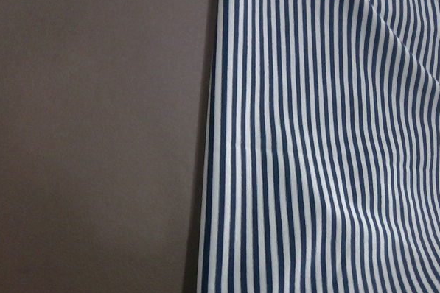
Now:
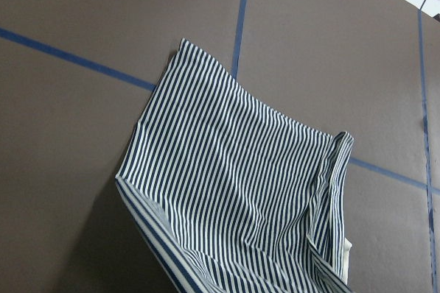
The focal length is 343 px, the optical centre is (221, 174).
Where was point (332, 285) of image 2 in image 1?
out of view
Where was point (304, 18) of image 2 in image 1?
out of view
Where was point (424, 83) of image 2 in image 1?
out of view
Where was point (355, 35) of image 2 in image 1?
out of view
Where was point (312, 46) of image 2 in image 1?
out of view
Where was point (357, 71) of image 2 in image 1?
out of view
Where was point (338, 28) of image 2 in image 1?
out of view
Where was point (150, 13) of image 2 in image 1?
out of view
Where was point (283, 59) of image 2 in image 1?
out of view
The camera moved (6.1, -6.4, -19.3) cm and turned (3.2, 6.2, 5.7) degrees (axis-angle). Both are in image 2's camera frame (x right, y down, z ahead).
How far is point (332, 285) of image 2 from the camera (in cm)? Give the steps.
Same point in image 1: out of view, so can't triangulate
Depth by eye ≈ 43.5 cm
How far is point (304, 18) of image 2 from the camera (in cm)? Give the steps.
Same point in image 1: out of view, so can't triangulate
Depth by eye ≈ 56.5 cm
